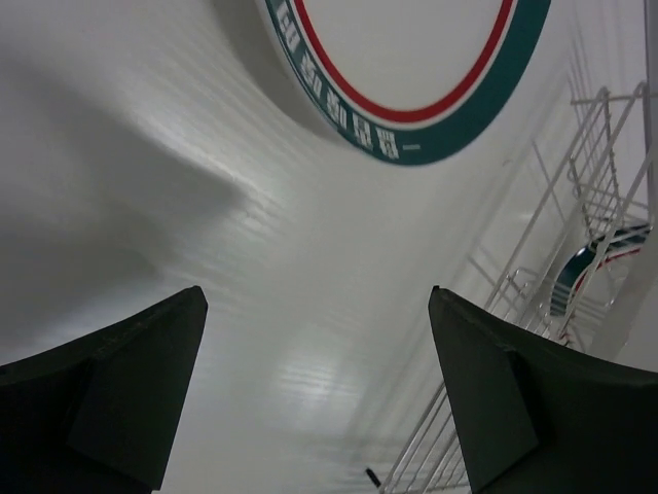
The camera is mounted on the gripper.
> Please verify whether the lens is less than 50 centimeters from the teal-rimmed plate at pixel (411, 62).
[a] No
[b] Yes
b
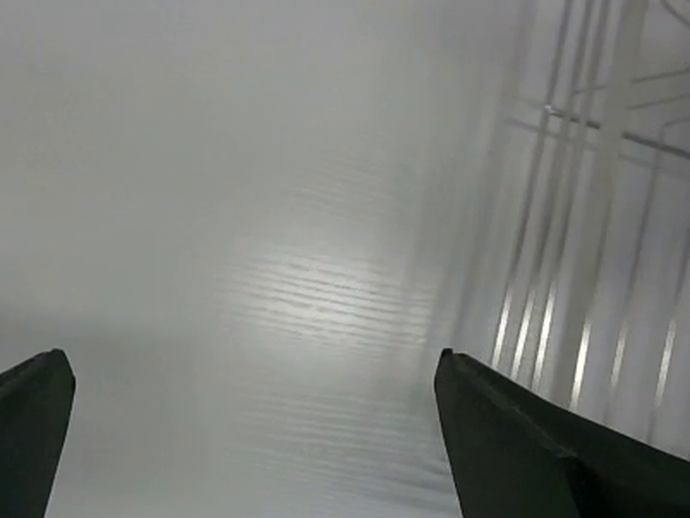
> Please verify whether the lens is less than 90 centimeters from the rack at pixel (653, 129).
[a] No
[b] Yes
b
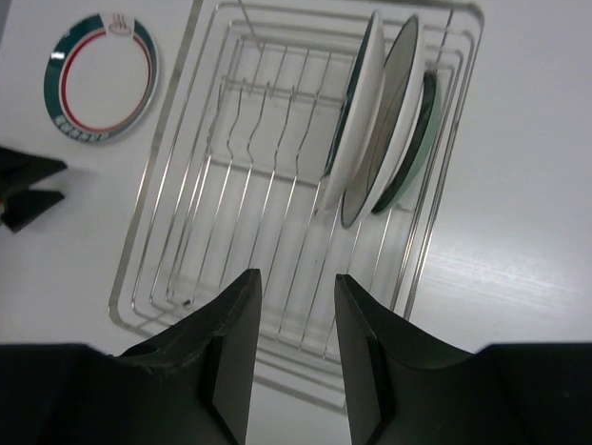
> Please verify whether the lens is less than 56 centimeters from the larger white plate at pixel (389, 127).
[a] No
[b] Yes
b
